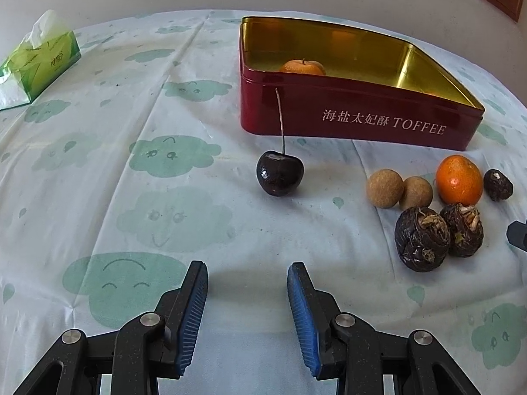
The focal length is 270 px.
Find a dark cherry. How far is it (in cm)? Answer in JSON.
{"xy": [280, 172], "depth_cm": 15.0}
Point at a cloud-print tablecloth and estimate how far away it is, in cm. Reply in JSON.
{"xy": [70, 187], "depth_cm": 16.2}
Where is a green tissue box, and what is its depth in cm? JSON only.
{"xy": [34, 62], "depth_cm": 23.4}
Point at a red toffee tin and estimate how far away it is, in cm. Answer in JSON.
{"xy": [354, 113], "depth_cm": 18.2}
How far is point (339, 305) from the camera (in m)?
0.119
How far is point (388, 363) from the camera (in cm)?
6.2
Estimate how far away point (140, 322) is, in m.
0.073
